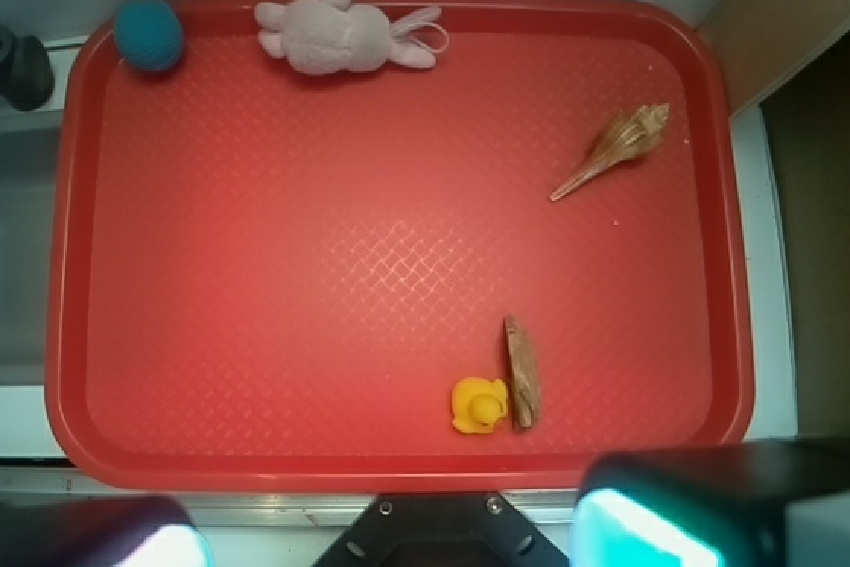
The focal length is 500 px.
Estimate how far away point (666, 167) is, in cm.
31.1
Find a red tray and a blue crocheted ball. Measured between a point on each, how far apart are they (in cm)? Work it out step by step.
Red tray: pixel (313, 281), depth: about 30.0 cm
Blue crocheted ball: pixel (149, 34), depth: about 27.8 cm
Difference across the image: about 17.3 cm
Depth difference = 30.0 - 27.8 = 2.2 cm
Total distance = sqrt(difference across the image^2 + depth difference^2) = sqrt(17.3^2 + 2.2^2) = 17.4 cm
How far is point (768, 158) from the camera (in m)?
0.320
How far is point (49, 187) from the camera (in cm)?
30.7
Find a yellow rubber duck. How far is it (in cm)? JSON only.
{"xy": [478, 405], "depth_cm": 27.7}
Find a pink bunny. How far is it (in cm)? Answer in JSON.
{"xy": [333, 37], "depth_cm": 27.6}
